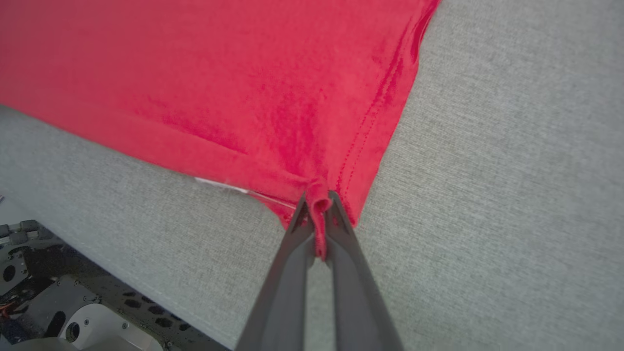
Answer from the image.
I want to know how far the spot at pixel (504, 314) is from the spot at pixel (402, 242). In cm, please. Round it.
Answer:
6 cm
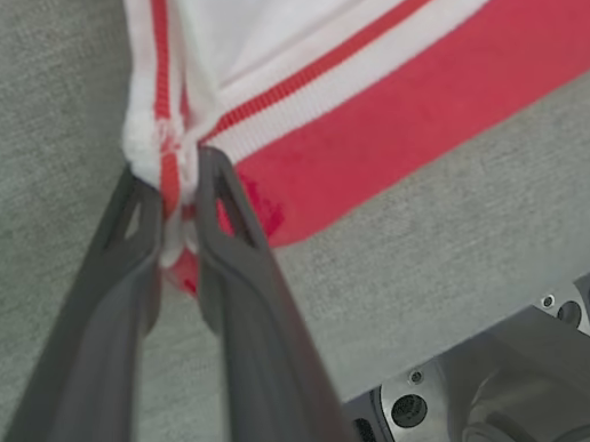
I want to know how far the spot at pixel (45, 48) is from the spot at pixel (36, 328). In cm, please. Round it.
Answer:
6 cm
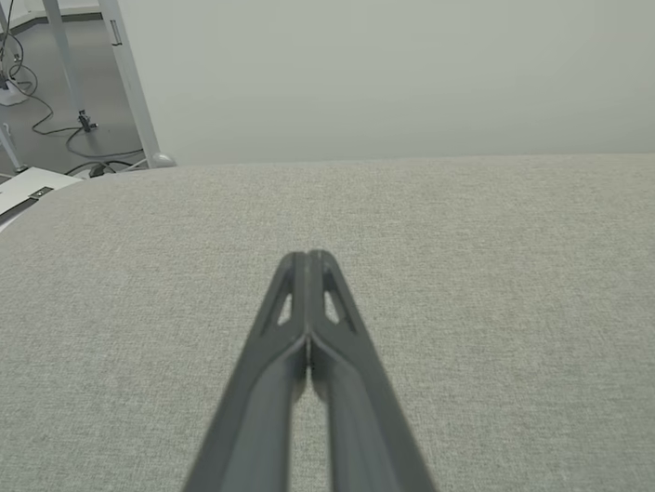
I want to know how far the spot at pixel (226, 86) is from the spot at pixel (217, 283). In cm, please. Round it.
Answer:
32 cm
